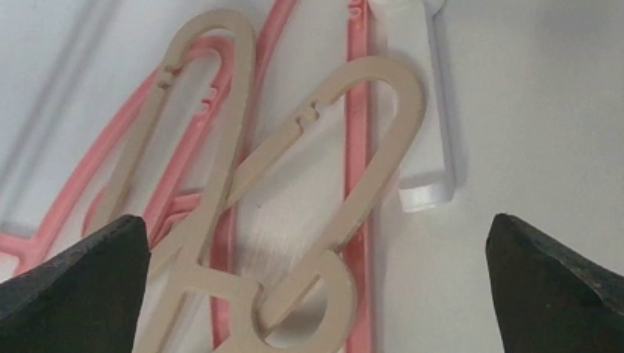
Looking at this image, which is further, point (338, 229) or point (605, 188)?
point (338, 229)

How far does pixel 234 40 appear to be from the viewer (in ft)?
1.70

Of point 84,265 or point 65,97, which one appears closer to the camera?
point 84,265

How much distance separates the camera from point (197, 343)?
0.41m

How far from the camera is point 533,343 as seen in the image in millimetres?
118

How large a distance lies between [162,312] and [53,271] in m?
0.33

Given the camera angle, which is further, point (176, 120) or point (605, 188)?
point (176, 120)

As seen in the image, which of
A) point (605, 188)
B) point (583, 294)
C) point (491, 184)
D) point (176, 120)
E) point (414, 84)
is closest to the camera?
point (583, 294)

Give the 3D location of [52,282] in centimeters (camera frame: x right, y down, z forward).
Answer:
(-4.0, 1.6, 10.2)

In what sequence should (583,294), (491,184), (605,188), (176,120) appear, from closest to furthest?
(583,294)
(605,188)
(491,184)
(176,120)

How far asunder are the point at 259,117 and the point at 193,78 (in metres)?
0.08

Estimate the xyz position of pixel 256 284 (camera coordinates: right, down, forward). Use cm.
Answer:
(-3.3, 6.4, 39.4)

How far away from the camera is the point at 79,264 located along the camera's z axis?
4.33 inches

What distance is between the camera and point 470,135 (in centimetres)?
39.9

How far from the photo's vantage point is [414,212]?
1.278 ft

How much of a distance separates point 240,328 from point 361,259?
8.1 centimetres

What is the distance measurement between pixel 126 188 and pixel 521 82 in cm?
29.4

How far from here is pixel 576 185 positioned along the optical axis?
14.11 inches

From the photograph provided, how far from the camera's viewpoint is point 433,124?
393 mm

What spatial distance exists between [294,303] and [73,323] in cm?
28.4

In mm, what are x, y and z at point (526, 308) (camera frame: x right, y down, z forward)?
(40, 24, 121)

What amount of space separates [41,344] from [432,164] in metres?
0.31

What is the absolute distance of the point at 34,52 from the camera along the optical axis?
0.64 m
